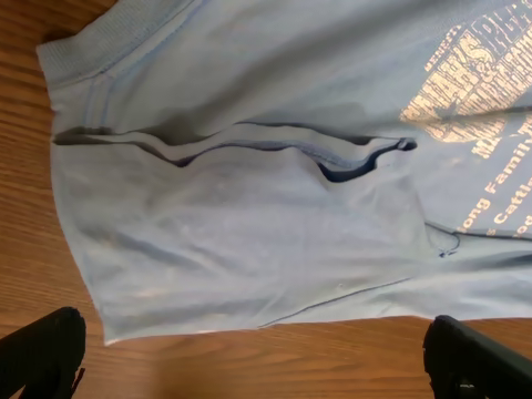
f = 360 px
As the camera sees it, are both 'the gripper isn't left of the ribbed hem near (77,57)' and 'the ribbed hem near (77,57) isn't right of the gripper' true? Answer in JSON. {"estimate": "yes"}
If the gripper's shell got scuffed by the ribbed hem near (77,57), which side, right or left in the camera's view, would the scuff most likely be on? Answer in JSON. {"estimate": "left"}
